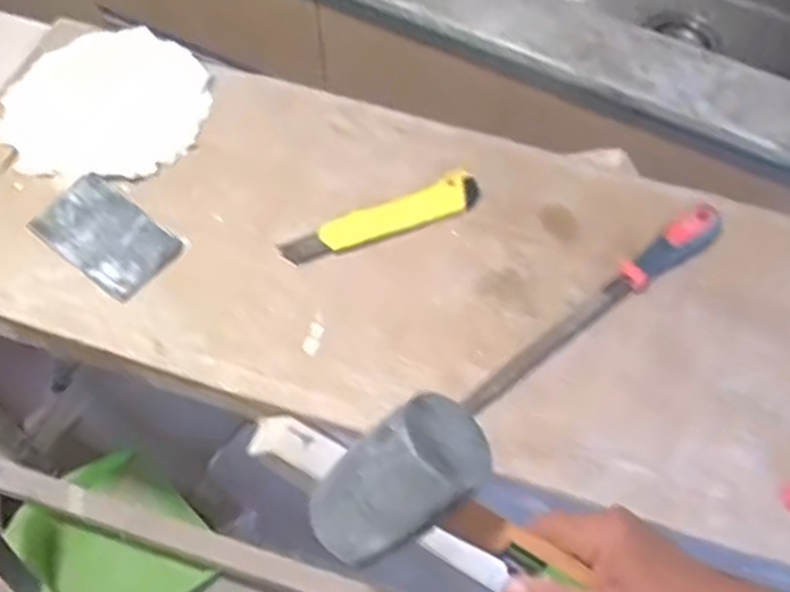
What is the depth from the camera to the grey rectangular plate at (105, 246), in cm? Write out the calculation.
Opposite edges: (58, 196), (156, 275)
True span parallel to the image plane: about 10.8 cm
Span in the image = sqrt((156 - 58)^2 + (275 - 196)^2) = 126 px
Focal length: about 780 px
Depth = focal length * true span / span in the image = 780 * 10.8 / 126 = 66.9 cm
